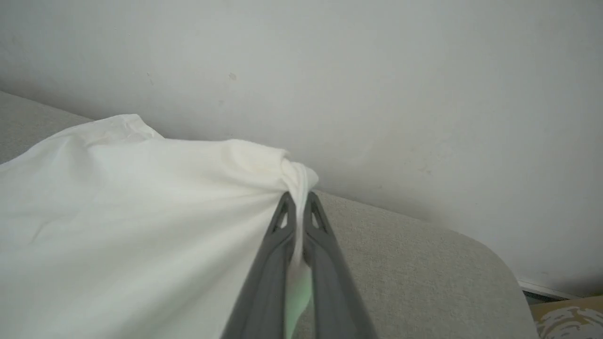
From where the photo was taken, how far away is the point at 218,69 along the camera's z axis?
0.291 meters

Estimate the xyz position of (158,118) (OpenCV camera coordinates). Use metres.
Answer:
(-0.231, -0.083, 0.378)

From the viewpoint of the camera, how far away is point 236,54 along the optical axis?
0.889 feet

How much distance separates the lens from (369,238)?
0.285 metres

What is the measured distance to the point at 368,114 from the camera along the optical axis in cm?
30.5

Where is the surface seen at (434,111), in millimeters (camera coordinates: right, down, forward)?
(167, -71, 286)

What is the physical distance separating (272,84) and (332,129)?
4.08 inches

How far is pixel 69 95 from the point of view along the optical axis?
1.216ft

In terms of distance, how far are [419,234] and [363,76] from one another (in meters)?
0.223

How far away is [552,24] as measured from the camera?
0.637 ft

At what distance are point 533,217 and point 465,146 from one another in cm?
25.7

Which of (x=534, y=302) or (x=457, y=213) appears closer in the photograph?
(x=457, y=213)

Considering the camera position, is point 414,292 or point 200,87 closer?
point 414,292

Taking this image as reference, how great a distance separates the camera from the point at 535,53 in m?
0.215

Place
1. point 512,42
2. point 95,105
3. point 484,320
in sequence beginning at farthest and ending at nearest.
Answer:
point 95,105 → point 484,320 → point 512,42

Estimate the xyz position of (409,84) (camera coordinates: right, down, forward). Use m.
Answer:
(0.125, -0.098, 0.264)

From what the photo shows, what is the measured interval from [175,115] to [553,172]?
580mm

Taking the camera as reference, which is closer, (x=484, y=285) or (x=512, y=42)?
(x=512, y=42)

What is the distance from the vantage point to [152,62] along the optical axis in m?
0.297

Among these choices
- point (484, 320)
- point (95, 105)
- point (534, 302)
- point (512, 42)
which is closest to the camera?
point (512, 42)

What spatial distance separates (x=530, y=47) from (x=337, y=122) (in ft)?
0.694

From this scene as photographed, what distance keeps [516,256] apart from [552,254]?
0.237ft

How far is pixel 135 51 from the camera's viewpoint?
0.944ft
